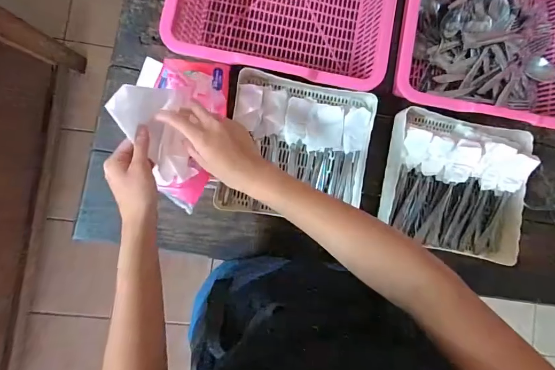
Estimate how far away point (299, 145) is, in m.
0.53
